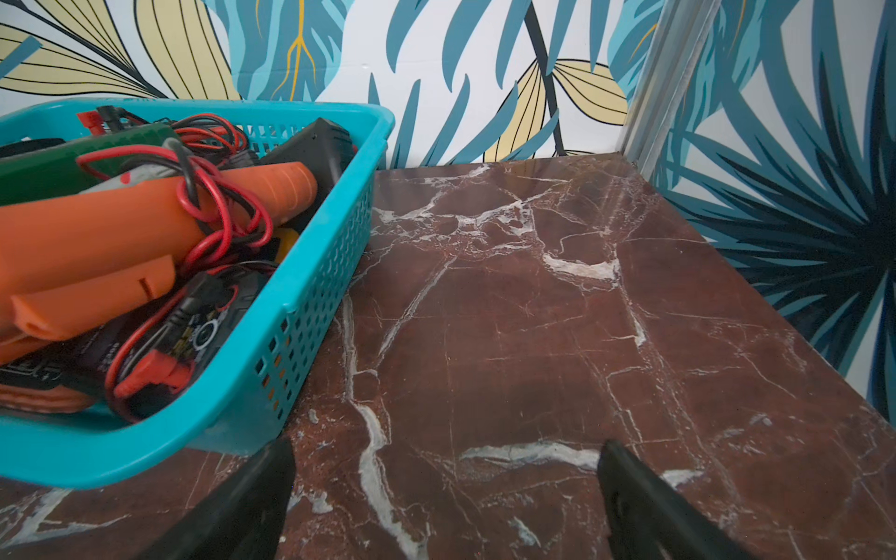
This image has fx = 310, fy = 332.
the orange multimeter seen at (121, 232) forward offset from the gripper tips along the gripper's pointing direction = 50 mm
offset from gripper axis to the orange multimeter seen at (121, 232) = left 122 mm, up 48 mm
